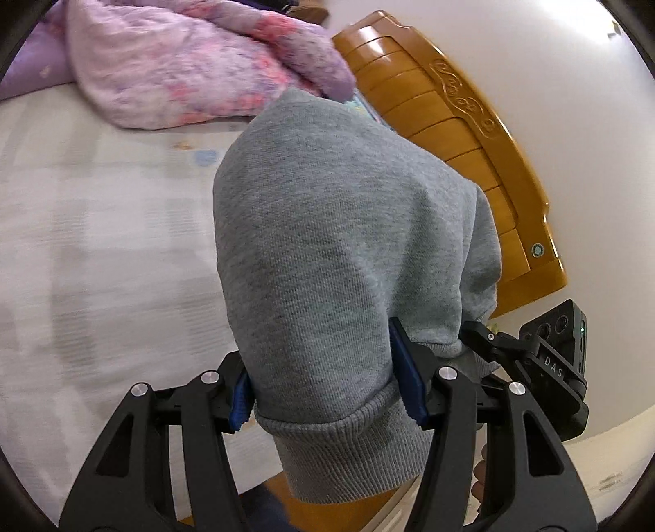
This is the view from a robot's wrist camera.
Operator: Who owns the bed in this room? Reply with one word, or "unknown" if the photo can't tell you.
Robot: Unknown
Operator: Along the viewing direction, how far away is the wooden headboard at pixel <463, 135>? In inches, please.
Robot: 32.6 inches.
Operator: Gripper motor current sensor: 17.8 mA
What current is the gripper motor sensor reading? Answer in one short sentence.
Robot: The gripper motor current sensor reads 17.8 mA.
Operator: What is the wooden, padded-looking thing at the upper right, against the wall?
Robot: A bed's headboard
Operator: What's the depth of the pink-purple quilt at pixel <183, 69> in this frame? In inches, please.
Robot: 14.5 inches.
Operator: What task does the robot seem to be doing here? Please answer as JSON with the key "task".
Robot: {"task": "handling a piece of clothing over a bed, possibly to fold it or move it"}
